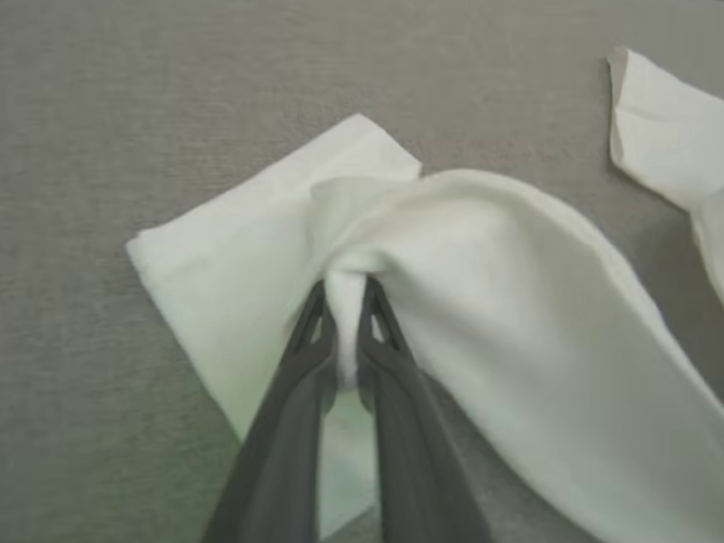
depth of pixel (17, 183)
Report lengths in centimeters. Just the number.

12.0

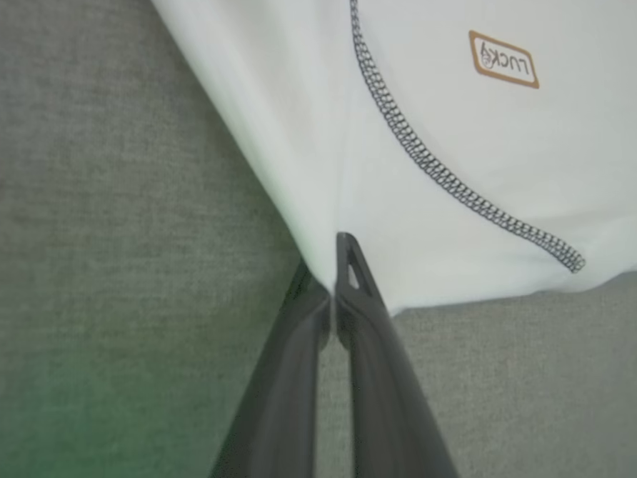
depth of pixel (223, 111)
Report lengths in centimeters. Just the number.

9.1

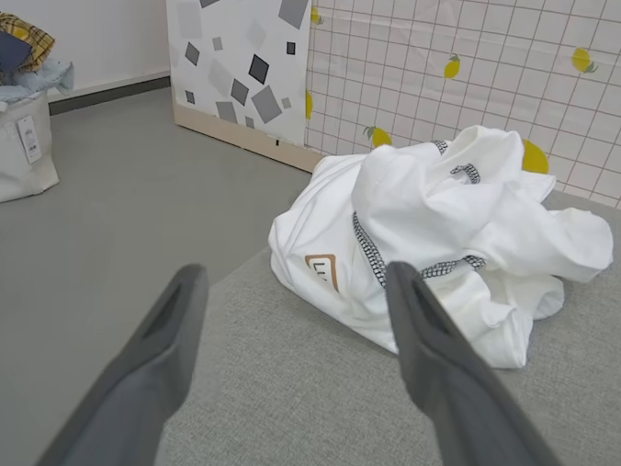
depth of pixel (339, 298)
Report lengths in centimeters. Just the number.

28.6

